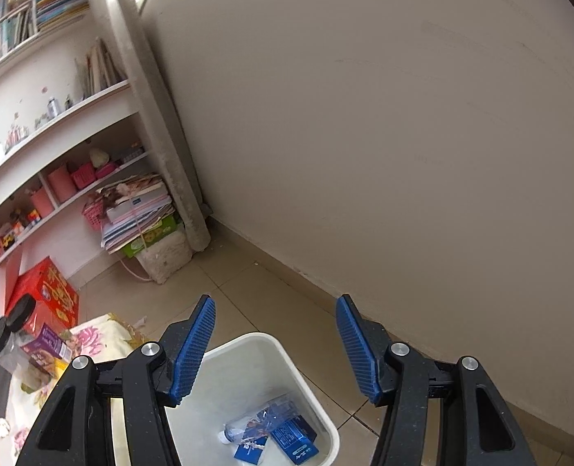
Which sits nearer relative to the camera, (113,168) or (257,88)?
(257,88)

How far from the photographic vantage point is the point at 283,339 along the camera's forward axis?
23.55 inches

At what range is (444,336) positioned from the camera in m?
0.343

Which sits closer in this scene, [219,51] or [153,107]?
[219,51]

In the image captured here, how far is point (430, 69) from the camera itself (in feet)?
0.612

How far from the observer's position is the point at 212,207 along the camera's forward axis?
99.2cm

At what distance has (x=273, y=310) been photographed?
0.687 meters

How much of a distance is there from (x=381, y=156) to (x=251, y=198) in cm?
42.8

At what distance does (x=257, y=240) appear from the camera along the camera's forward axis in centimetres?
79.3

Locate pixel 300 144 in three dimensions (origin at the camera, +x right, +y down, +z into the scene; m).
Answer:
(0.025, -0.151, 0.414)

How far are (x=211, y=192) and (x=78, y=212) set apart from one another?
736mm

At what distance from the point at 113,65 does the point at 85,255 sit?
36.64 inches

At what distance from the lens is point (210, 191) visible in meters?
0.907

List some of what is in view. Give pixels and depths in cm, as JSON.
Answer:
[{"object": "crushed plastic bottle", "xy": [253, 424], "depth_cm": 38.5}]

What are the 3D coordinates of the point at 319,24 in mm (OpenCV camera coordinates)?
(46, -275, 245)

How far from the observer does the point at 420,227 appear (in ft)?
1.004

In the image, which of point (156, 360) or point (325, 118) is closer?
point (156, 360)

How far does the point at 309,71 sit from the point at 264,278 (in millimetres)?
627
